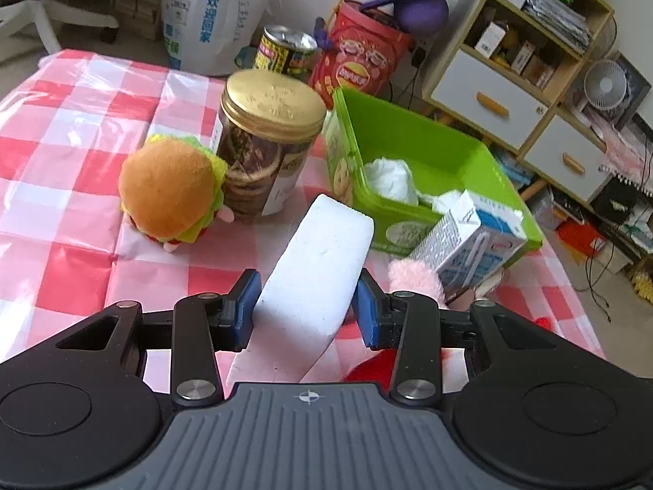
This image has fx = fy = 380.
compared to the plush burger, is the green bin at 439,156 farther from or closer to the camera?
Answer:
farther
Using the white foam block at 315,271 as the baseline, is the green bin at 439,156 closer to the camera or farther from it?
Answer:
farther
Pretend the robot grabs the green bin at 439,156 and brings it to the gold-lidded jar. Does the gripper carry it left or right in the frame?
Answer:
left
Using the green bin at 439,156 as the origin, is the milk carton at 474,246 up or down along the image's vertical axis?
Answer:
down
